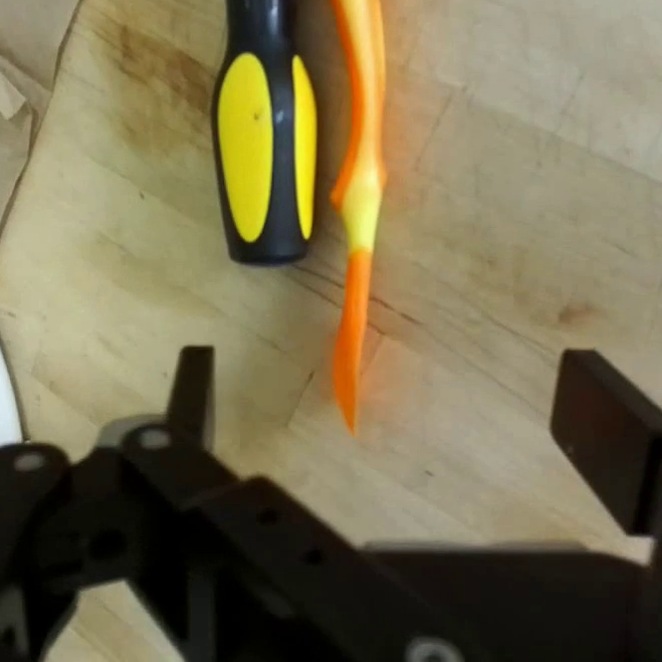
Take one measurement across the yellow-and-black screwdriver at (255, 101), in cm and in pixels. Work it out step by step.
True size ≈ 2.8 cm
Opposite edges: (214, 101), (313, 101)
Size in the image = 313 - 214 = 99 px
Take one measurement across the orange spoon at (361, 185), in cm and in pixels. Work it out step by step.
True size ≈ 1.4 cm
Opposite edges: (335, 186), (385, 185)
Size in the image = sqrt((385 - 335)^2 + (186 - 185)^2) = 50 px
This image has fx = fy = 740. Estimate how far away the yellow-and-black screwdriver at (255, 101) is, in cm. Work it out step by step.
Distance from the camera = focal length * true size / size in the image = 740 * 2.8 / 99 = 20.9 cm
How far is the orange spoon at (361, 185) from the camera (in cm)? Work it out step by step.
Distance from the camera = focal length * true size / size in the image = 740 * 1.4 / 50 = 20.7 cm
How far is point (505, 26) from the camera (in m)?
0.188
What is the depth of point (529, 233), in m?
0.196
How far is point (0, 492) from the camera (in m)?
0.103
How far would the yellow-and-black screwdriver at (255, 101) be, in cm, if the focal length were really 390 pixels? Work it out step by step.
Distance from the camera = focal length * true size / size in the image = 390 * 2.8 / 99 = 11.0 cm
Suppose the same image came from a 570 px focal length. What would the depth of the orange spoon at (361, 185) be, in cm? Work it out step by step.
Distance from the camera = focal length * true size / size in the image = 570 * 1.4 / 50 = 16.0 cm
